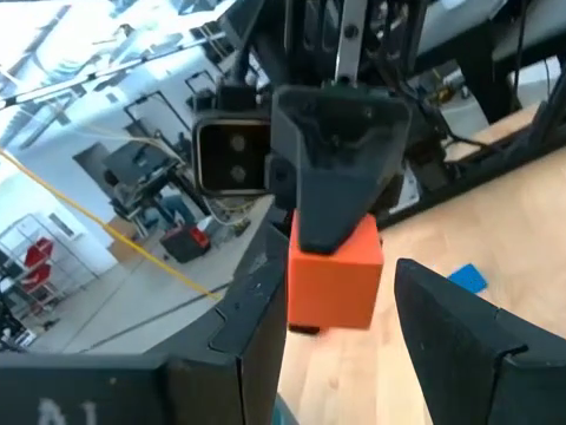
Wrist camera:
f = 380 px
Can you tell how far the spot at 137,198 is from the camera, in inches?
about 181.2 in
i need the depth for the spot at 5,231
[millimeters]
about 5406 mm
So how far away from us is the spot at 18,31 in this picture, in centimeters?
about 480.6 cm
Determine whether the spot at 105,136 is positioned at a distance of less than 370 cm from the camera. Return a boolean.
false
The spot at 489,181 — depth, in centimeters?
about 51.4 cm
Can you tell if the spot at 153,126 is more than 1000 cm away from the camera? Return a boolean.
false
